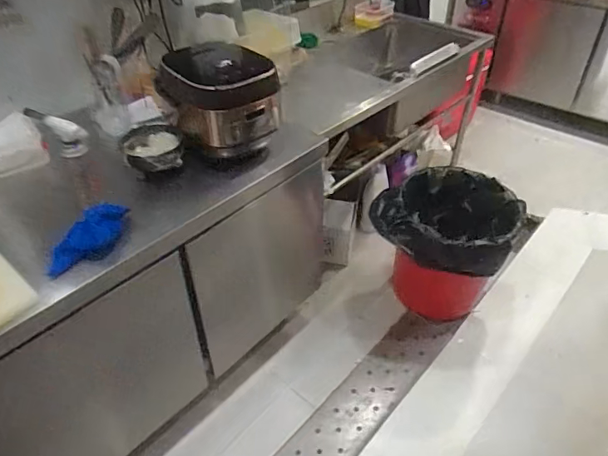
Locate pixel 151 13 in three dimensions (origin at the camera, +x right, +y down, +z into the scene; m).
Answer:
(-0.545, -0.767, 1.693)

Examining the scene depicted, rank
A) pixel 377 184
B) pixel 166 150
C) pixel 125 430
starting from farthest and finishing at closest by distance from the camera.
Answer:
1. pixel 377 184
2. pixel 125 430
3. pixel 166 150

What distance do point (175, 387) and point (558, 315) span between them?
1.577 m

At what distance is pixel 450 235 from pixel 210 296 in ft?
4.317

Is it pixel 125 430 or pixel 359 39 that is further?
pixel 359 39

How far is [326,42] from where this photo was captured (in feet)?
8.240

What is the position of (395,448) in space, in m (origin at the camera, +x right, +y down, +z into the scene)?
(0.313, 0.753, 1.620)

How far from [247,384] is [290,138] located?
900mm

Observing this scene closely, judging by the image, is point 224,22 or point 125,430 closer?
point 125,430

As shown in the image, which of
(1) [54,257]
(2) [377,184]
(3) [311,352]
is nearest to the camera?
(1) [54,257]

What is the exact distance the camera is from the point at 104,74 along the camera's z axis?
152.2cm

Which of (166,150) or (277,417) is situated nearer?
(166,150)

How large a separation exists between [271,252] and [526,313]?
1.151m

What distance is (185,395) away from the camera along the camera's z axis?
59.70 inches

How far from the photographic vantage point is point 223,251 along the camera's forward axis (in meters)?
2.371

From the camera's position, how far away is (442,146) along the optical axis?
254.8cm

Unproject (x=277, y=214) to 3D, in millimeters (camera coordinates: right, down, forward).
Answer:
(-124, -64, 2205)

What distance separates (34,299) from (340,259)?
1402 millimetres

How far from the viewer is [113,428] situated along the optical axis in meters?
1.426

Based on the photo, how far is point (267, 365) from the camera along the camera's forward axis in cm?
178.5

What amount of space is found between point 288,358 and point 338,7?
165.3 cm

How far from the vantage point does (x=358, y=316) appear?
1.981 metres

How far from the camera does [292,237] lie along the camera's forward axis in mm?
2233
